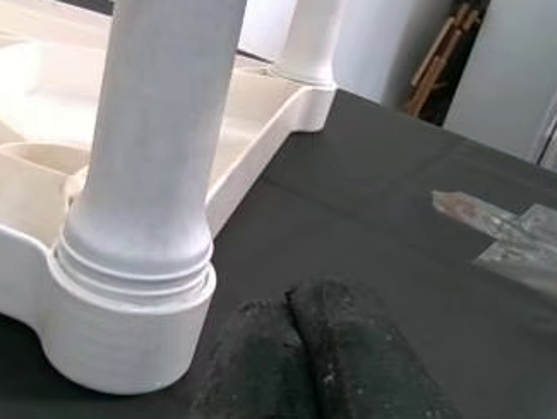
From the camera, how far is the point at (136, 402)?
Roughly 226 mm from the viewpoint.

Depth of the point at (532, 390) minus depth of the point at (17, 309)?
It's 82 mm deeper.

Which is farther away in this picture, the point at (276, 340) or the point at (371, 198)?
The point at (371, 198), I'd say.

